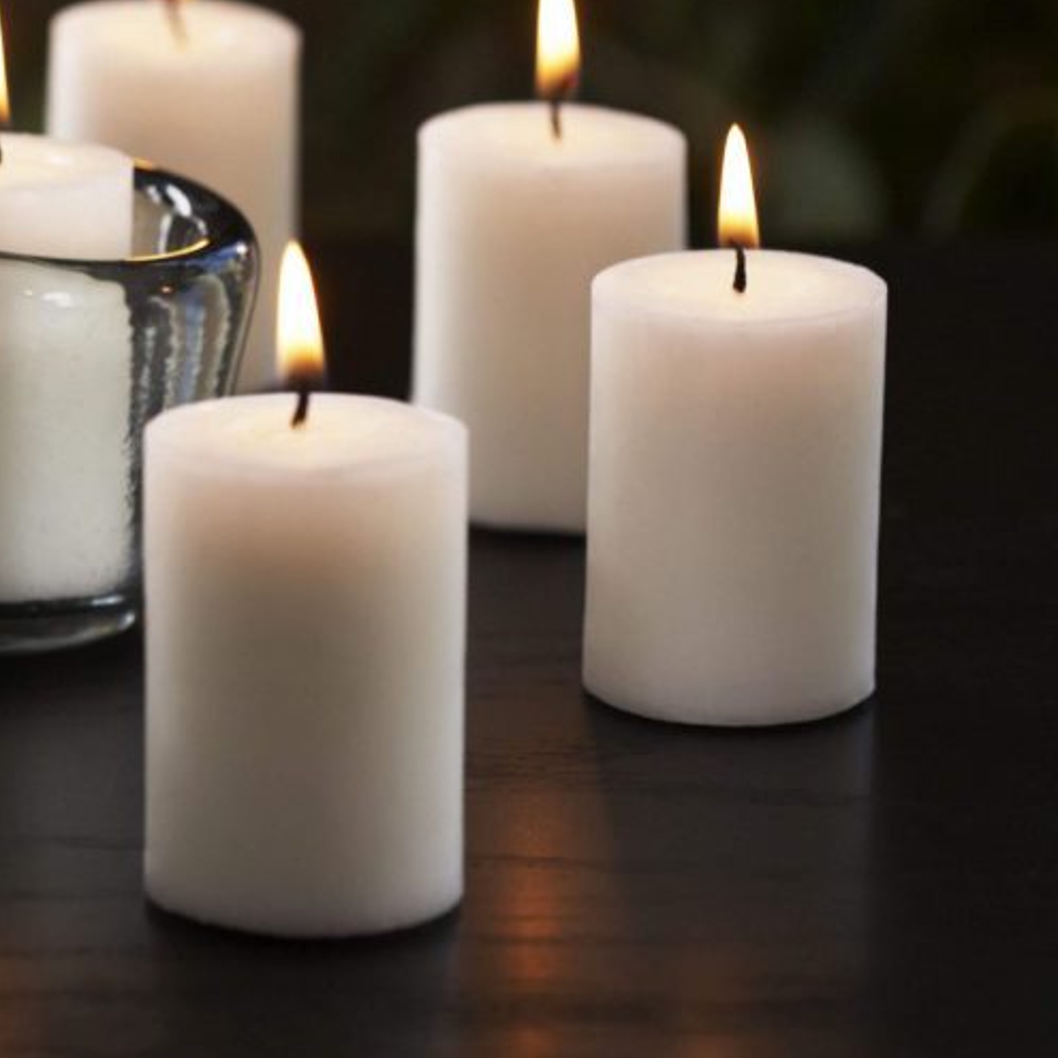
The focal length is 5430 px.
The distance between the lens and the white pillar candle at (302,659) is 67 centimeters.
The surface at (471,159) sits 87 centimeters from the camera.
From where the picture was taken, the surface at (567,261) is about 86 centimeters away.
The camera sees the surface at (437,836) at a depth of 67 centimeters.
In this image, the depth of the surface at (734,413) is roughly 75 centimeters.
